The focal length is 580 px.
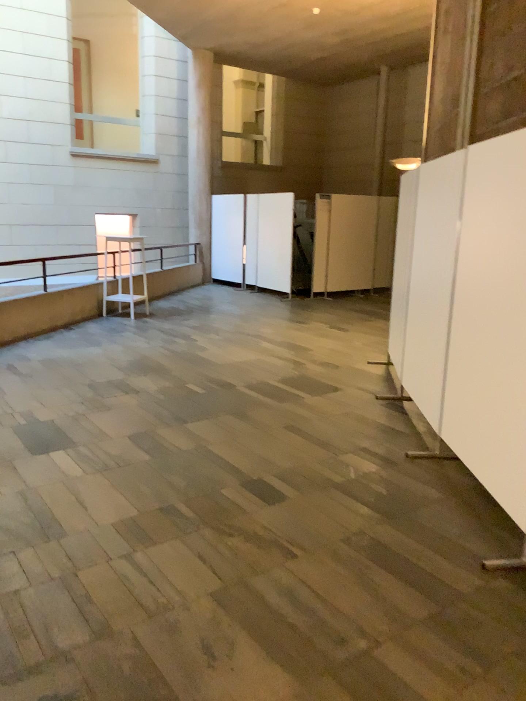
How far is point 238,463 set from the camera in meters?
3.62

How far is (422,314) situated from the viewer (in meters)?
4.25

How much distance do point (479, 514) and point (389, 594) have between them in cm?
92

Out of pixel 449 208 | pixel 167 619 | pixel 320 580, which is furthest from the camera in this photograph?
pixel 449 208

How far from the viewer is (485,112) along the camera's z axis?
358cm

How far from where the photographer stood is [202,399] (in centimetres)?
477

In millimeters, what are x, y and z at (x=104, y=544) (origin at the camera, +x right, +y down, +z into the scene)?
(-733, 940, 2695)

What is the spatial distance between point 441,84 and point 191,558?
390 centimetres

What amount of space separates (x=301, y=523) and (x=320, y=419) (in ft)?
5.10

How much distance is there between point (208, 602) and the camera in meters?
2.32

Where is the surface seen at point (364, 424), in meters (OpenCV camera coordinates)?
(0.77, 0.62, 4.37)

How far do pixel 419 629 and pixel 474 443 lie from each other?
127cm

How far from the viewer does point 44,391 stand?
4953mm

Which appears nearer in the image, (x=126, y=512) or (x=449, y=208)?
(x=126, y=512)

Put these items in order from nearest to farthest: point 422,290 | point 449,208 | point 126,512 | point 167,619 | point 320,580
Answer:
point 167,619, point 320,580, point 126,512, point 449,208, point 422,290

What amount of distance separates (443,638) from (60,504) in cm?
198

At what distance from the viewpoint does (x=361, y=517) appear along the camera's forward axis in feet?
9.87

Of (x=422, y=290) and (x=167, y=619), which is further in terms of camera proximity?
(x=422, y=290)

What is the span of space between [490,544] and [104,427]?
104 inches

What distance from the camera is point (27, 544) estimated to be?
2680mm

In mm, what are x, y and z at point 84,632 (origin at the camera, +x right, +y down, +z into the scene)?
(-652, 1068, 2137)

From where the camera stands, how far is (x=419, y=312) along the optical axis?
14.3 feet

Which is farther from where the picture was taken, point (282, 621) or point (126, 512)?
point (126, 512)
